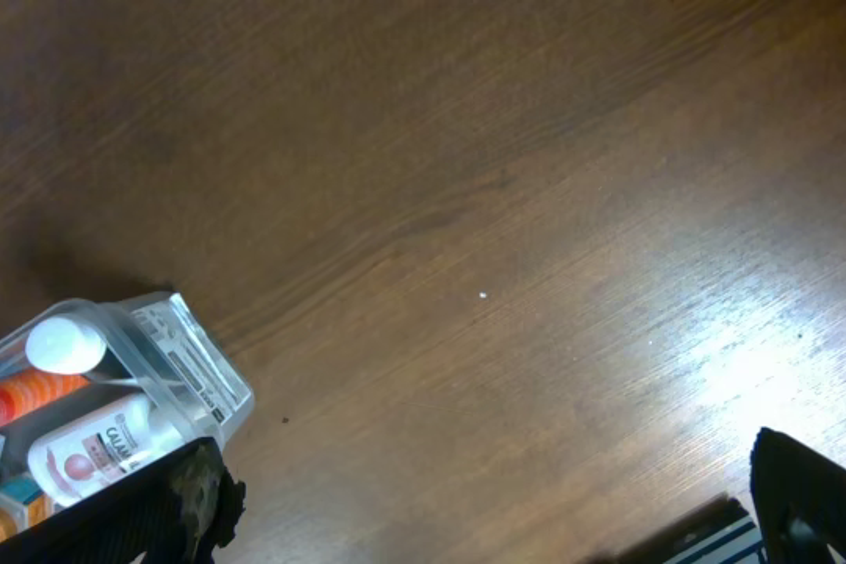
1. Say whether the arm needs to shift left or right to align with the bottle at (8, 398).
left
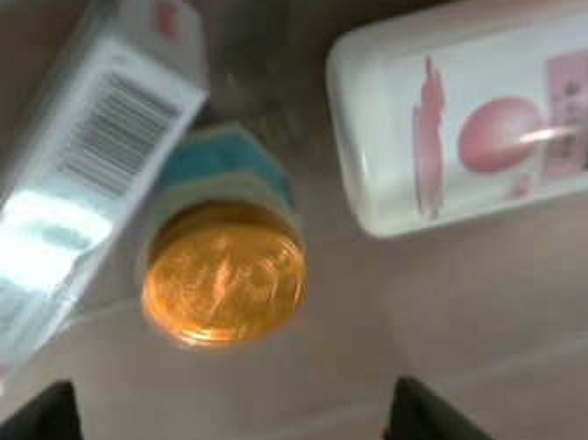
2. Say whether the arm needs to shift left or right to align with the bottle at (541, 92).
right
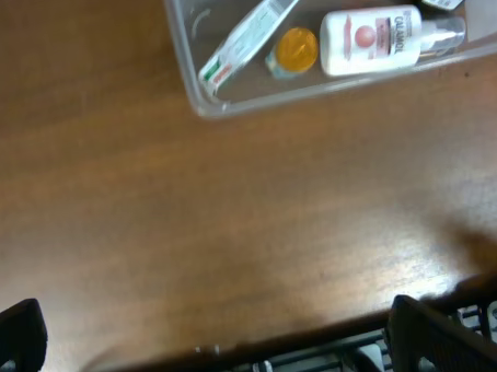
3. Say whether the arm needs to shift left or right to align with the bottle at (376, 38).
right
